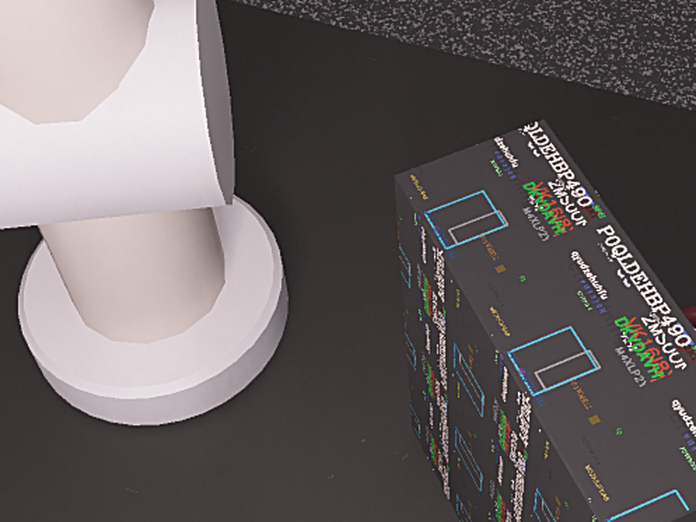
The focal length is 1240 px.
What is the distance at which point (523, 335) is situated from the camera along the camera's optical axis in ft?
1.351

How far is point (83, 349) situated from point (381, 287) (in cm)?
16.1

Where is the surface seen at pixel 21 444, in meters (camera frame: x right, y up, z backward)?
(-0.165, -0.093, -0.629)

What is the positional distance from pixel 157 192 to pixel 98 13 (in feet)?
0.281

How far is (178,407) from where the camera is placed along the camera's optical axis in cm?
61.6

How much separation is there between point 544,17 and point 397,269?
112.1 centimetres

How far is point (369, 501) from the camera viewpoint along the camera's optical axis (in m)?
0.597

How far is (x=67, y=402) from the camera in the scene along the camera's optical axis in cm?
64.2

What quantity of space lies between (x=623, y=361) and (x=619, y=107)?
359 mm

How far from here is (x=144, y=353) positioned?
0.614 m

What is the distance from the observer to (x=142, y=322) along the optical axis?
0.602m

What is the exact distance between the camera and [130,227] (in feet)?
1.788

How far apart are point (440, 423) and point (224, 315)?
137 millimetres

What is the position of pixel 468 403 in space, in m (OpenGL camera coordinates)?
(0.046, -0.055, -0.479)

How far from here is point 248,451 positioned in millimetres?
618

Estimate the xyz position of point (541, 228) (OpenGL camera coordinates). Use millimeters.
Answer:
(68, 11, -437)

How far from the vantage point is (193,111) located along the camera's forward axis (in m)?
0.482
